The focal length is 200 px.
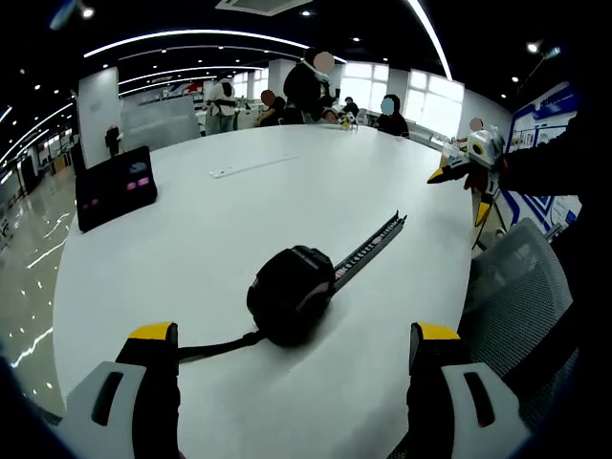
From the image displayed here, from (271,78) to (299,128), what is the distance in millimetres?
5530

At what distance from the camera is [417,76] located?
136.59 inches

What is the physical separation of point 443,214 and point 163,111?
131.8cm

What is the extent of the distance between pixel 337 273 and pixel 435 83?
5.95m

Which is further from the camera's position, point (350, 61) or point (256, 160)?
point (350, 61)

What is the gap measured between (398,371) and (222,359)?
183 millimetres

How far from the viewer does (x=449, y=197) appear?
1.803 ft

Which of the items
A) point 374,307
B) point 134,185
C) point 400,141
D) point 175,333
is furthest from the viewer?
point 400,141

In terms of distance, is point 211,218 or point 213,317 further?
point 211,218

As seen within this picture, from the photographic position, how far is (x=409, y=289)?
0.25 meters

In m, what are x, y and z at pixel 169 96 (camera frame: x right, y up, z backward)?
(-4.212, 4.387, -4.362)

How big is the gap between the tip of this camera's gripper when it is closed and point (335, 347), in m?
0.10

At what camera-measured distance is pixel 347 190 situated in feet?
1.57

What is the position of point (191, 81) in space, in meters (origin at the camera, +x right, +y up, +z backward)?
(-3.601, 4.981, -4.561)

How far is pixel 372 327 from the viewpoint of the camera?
8.10 inches

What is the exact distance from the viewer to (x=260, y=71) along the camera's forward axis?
488.0cm

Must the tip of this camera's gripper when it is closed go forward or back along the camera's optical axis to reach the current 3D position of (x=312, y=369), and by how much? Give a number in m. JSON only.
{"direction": "forward", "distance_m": 0.046}

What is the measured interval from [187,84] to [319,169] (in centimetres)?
720.1

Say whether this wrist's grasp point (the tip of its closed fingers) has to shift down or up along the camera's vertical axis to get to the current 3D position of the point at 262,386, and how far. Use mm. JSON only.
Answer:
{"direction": "down", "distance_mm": 82}

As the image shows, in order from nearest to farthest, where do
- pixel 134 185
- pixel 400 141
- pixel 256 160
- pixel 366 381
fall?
pixel 366 381 → pixel 134 185 → pixel 256 160 → pixel 400 141

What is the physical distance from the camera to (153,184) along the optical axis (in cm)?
36.7

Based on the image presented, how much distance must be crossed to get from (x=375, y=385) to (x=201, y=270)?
25.3 centimetres

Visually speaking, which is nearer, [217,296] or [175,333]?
[175,333]

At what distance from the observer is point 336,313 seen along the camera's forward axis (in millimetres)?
217

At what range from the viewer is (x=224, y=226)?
328 mm

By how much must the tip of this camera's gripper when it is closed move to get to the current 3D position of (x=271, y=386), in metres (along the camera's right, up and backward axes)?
(-0.030, -0.082, -0.028)

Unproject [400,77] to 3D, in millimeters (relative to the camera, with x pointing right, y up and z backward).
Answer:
(2673, 4154, -3754)
